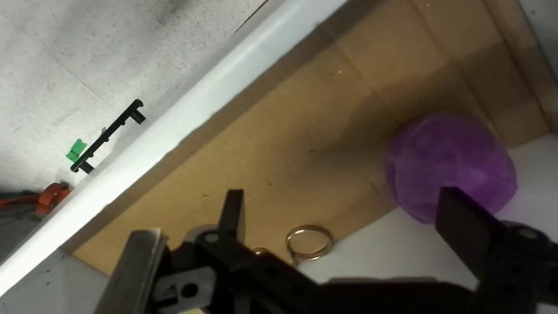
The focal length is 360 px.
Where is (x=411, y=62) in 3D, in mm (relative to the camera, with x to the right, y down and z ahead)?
(70, -50, 190)

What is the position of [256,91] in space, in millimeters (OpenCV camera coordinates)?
(-13, -37, 203)

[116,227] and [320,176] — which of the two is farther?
[116,227]

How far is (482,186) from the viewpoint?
188mm

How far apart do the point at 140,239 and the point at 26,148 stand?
0.971m

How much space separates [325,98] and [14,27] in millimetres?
810

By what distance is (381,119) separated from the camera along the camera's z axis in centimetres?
21.0

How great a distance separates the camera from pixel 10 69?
78.2 cm

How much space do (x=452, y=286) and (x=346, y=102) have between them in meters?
0.129

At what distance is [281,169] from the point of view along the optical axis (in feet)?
0.768

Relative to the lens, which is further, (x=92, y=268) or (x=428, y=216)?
(x=92, y=268)

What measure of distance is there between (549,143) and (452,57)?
0.074 meters

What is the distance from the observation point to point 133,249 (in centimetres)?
10.6

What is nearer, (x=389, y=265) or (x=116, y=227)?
(x=389, y=265)

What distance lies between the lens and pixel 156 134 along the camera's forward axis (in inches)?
5.64

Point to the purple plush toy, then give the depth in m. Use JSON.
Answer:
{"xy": [446, 158], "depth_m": 0.192}

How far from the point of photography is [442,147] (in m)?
0.193

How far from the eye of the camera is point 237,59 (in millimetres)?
131
